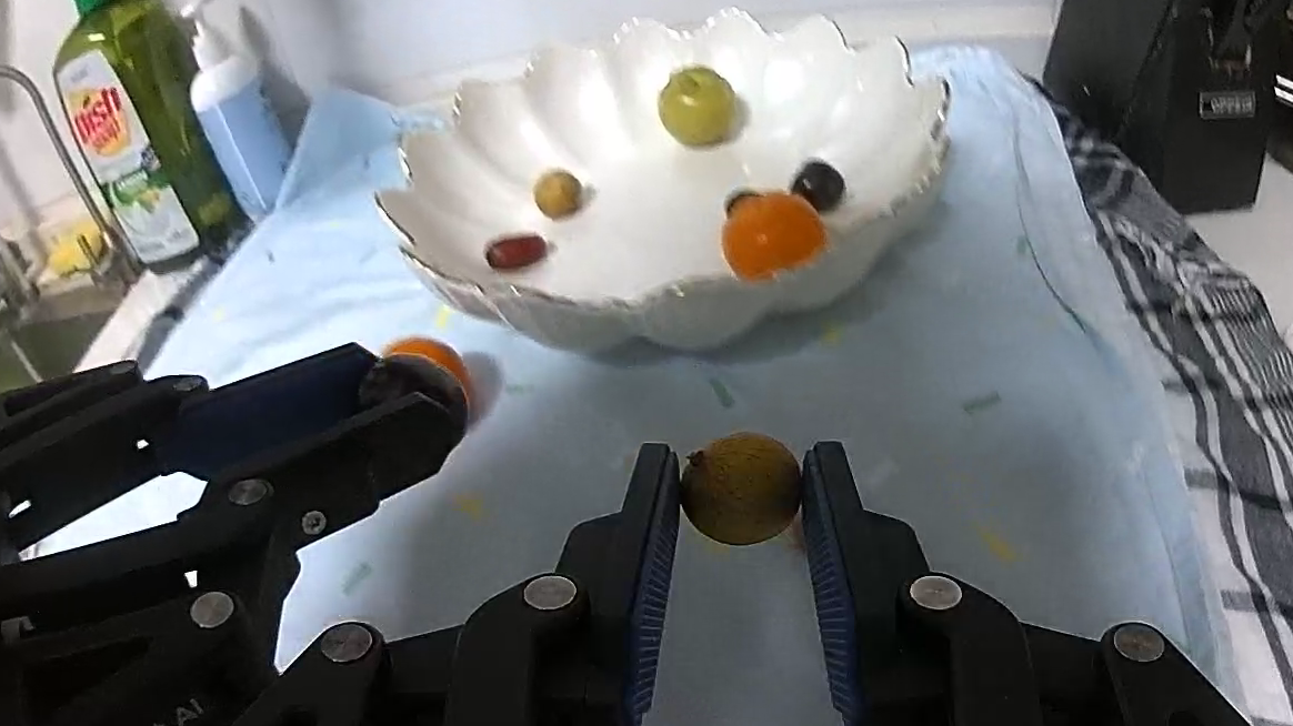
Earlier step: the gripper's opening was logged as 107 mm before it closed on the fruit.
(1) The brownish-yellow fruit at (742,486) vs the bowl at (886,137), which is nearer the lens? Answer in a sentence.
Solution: Comparing the brownish-yellow fruit at (742,486) and the bowl at (886,137), the smaller distance from the camera belongs to the brownish-yellow fruit.
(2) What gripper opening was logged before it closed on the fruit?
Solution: 107 mm
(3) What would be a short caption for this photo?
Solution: Robot grippers sorting fruit on a counter
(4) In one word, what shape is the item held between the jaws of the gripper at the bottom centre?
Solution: Round
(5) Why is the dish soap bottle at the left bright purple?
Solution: The dish soap bottle isn't purple; it's green.
